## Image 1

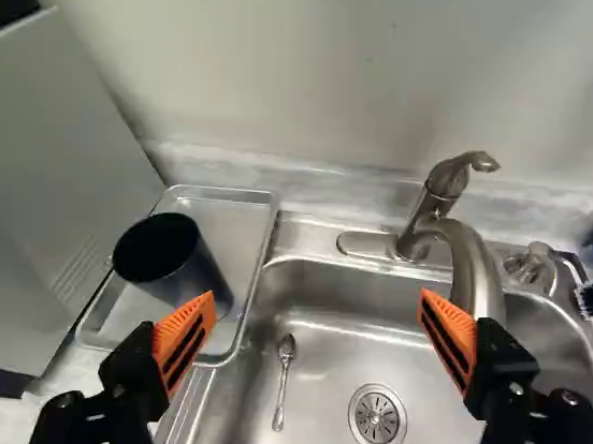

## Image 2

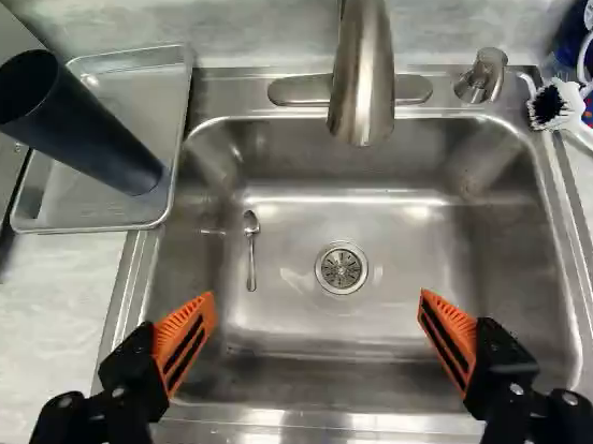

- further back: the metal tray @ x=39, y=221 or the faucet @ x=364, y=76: metal tray
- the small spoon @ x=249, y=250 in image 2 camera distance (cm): 56.8
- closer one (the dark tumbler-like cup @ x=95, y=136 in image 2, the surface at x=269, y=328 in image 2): dark tumbler-like cup @ x=95, y=136 in image 2
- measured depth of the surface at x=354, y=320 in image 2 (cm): 49.9
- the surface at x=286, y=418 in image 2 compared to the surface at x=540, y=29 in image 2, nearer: surface at x=286, y=418 in image 2
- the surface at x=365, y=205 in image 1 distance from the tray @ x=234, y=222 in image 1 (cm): 25.9
